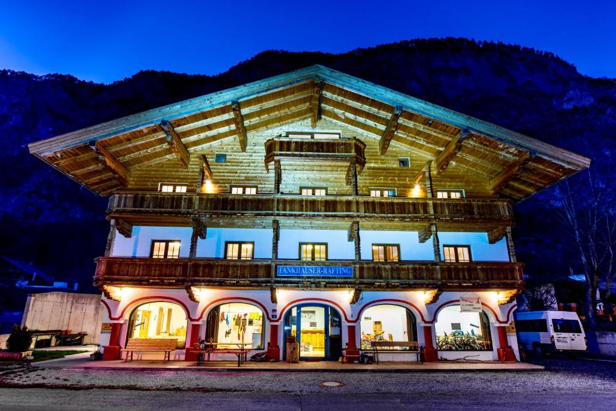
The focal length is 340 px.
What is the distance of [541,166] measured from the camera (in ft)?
59.3

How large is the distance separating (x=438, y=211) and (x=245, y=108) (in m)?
12.3

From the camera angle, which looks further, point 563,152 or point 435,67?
point 435,67

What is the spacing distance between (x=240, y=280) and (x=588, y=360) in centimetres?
2015

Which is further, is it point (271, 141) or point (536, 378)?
point (271, 141)

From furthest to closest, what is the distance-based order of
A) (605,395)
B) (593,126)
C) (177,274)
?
(593,126), (177,274), (605,395)

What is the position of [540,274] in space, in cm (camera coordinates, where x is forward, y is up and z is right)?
(4012, -812, 2753)

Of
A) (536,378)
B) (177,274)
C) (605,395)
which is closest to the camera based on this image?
(605,395)

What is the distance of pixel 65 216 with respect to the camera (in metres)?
61.5

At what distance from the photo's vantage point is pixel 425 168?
20.0 metres

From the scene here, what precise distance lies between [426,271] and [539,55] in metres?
65.2

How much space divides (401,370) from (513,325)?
7.69 m

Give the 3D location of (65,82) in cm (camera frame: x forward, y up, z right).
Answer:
(7412, 2684, -5296)

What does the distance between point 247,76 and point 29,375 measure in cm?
6266

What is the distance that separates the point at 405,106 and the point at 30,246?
216ft

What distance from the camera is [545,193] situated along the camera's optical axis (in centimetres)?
4662

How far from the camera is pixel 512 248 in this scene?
1842 centimetres

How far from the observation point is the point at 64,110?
2815 inches

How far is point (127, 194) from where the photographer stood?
58.3 feet

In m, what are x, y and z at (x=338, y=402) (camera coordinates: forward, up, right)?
(9.01, -5.24, 0.82)

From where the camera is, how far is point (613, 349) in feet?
67.1

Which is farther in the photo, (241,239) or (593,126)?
(593,126)

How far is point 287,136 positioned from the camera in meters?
21.2
